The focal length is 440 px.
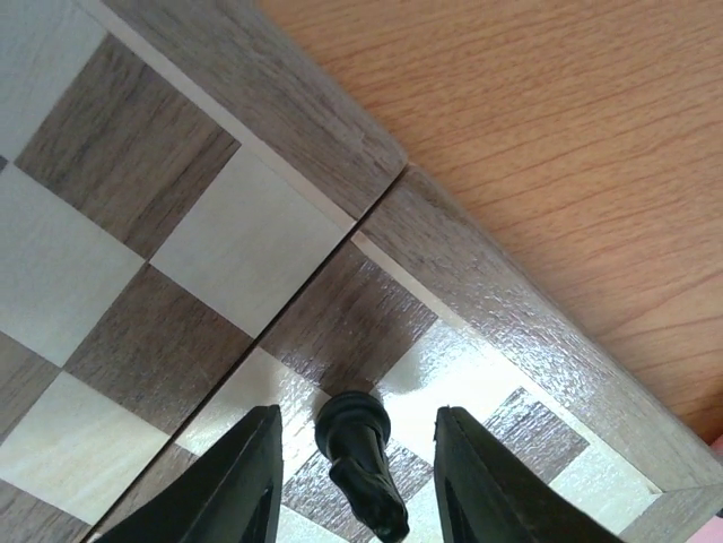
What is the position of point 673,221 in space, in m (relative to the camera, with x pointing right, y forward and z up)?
(0.096, 0.133, 0.016)

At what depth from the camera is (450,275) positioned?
0.100 metres

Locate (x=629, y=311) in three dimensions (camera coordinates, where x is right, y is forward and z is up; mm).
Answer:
(86, 139, -12)

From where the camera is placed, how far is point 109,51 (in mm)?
79

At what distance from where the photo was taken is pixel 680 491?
12.9 cm

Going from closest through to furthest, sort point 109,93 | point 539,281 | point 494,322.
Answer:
point 109,93, point 494,322, point 539,281

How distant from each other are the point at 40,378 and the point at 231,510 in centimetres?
5.8

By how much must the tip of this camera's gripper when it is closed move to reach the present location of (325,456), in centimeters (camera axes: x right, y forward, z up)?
(-0.8, 0.8, -0.8)

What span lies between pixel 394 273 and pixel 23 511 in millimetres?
101

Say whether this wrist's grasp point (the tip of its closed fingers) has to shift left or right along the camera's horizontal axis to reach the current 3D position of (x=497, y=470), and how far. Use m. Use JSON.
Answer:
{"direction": "right", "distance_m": 0.020}

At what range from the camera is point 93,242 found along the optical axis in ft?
0.287

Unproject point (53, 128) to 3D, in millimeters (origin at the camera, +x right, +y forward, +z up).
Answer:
(-56, 81, 27)

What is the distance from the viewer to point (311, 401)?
0.103 metres

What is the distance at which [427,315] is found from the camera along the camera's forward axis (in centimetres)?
10.2

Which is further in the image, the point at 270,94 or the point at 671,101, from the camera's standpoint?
the point at 671,101

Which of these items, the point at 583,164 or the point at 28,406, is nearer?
the point at 28,406

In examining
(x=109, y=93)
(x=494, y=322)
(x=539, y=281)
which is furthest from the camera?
(x=539, y=281)

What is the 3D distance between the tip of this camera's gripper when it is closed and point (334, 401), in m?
0.010

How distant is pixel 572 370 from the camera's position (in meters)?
0.112

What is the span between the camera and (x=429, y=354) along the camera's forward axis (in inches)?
4.11

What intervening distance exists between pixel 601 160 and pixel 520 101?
0.099ft

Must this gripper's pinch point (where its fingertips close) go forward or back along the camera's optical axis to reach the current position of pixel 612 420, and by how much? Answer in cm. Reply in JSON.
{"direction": "forward", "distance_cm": 2.3}

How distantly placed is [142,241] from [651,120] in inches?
5.34

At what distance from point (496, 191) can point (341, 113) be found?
0.182 ft

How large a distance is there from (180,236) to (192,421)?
4.3 centimetres

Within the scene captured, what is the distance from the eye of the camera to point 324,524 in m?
0.114
